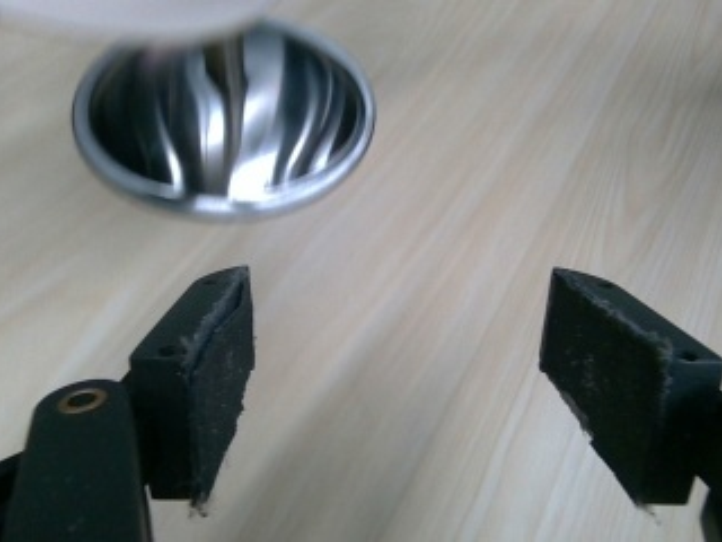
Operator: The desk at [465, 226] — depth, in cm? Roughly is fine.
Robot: Approximately 23 cm.
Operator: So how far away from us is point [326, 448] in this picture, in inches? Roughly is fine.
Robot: Approximately 7 in.
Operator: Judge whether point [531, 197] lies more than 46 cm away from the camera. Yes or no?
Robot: No.
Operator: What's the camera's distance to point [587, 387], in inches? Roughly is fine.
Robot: Approximately 3 in.
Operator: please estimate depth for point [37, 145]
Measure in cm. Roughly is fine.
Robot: Approximately 22 cm.
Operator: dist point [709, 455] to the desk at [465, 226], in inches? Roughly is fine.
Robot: Approximately 7 in.
